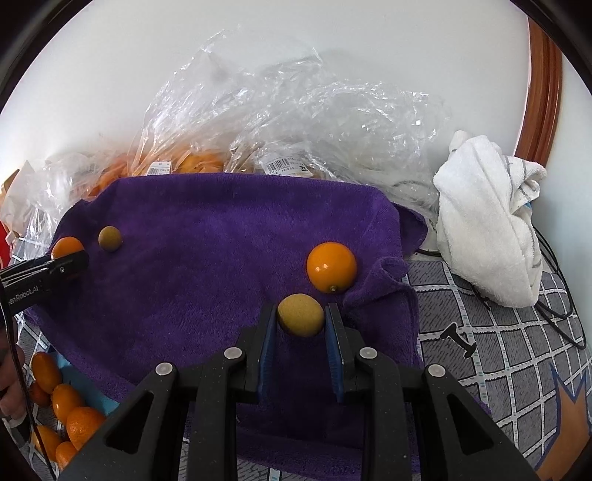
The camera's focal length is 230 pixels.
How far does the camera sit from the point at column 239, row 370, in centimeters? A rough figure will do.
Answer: 7 centimeters
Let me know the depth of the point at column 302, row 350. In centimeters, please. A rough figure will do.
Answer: 12 centimeters
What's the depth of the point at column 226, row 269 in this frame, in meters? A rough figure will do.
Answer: 0.17 meters
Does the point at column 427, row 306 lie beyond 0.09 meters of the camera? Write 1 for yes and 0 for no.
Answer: 1
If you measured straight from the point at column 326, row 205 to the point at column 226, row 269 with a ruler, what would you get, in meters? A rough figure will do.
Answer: 0.10 meters
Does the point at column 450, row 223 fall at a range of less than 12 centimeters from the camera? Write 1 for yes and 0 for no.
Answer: 0
